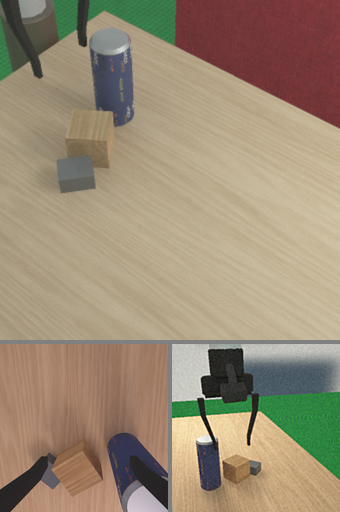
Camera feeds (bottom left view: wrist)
How far does the can located at (126, 477) lie from the point of view of this shot? Reply in plain English.
About 5.6 inches from the camera.
I'm checking: the cube located at (78, 468) further than 4 inches from the camera?
yes
how far away is the cube located at (78, 468) from the can located at (126, 477)
Reply in plain English.
Roughly 3.4 inches in a straight line.
In terms of depth, which comes first from the camera: the surface at (125, 447) or the surface at (95, 363)? Reply in plain English.
The surface at (125, 447) is closer.
Where along the depth axis is the surface at (18, 381), counting from the camera? Reply in plain English.
Somewhere near 9.5 inches.
Compare the surface at (84, 457) with the surface at (41, 495): which one is closer to the camera? Reply in plain English.
It's the surface at (84, 457).
Where along the depth axis is the surface at (54, 393), counting from the camera? Reply in plain English.
I'd say 9.5 inches.
